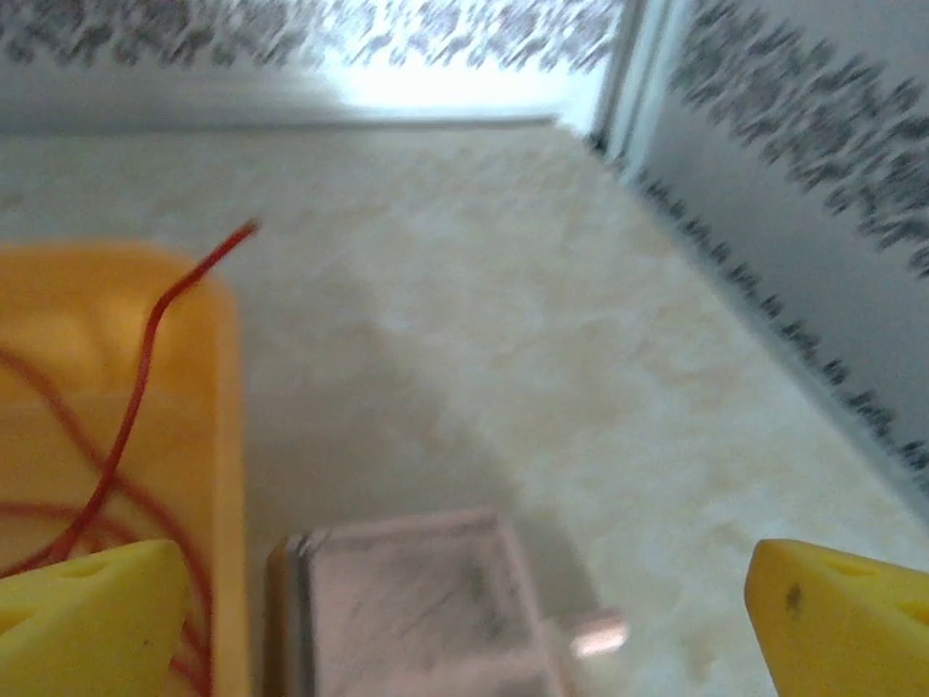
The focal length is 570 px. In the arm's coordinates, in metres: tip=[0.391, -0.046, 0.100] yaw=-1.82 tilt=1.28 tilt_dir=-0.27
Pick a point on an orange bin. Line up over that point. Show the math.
Orange bin: at (76, 301)
Going straight down, the gripper lands at: (456, 651)
Gap right in the picture ≈ -0.129 m
Gap up in the picture ≈ 0.110 m
Picture right, in the arm's axes = (cos(yaw), sin(yaw)) = (cos(-1.82), sin(-1.82)) = (-0.247, -0.969)
Picture up, in the arm's axes = (-sin(yaw), cos(yaw)) = (0.969, -0.247)
Move = gap right × picture right + gap up × picture up = -0.129 × (-0.247, -0.969) + 0.110 × (0.969, -0.247) = (0.138, 0.098) m
Goal = tip + move = (0.391, -0.046) + (0.138, 0.098) = (0.529, 0.052) m
Distance to move = √(0.138² + 0.098²) = 0.169 m
Lined up to begin with (within 0.02 m)? 0.169 ≥ 0.02, so no
